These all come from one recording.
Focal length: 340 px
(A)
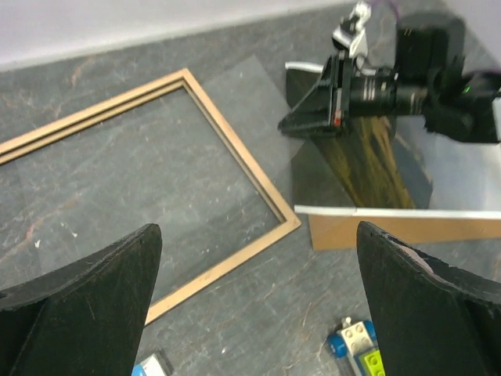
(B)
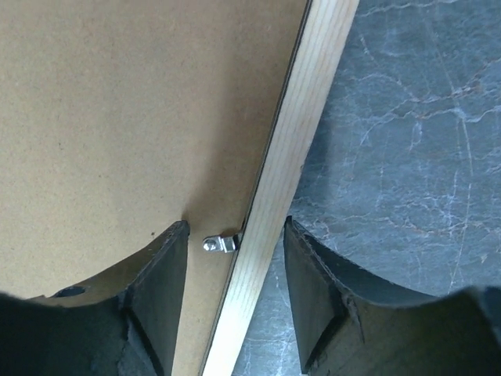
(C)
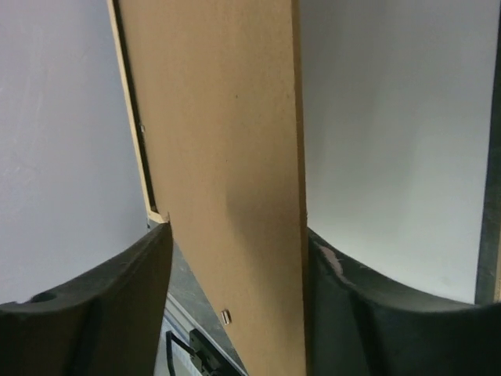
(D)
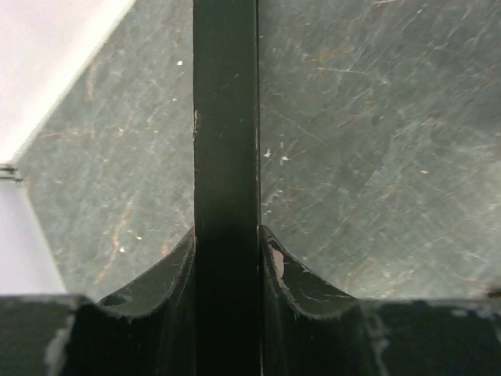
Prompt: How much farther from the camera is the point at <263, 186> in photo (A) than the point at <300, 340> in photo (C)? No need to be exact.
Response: 39 cm

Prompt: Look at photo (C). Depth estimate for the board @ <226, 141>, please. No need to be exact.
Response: 14 cm

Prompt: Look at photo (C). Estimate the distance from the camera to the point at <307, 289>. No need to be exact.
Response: 11 cm

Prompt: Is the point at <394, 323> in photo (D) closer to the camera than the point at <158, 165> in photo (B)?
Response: yes

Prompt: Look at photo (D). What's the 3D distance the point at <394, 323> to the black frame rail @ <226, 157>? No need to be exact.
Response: 8 cm

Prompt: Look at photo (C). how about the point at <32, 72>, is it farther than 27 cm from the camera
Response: yes

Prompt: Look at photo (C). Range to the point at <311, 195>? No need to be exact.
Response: 28 cm

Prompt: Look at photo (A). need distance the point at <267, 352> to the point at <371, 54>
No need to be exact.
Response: 58 cm

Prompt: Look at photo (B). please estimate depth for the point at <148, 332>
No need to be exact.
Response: 8 cm

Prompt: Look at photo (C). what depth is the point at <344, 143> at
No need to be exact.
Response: 24 cm

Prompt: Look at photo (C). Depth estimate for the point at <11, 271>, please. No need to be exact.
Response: 50 cm

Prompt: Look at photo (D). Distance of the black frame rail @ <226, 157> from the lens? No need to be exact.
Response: 11 cm

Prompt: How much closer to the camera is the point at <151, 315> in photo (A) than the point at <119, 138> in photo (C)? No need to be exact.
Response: 12 cm

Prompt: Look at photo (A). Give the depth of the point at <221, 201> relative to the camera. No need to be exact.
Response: 51 cm

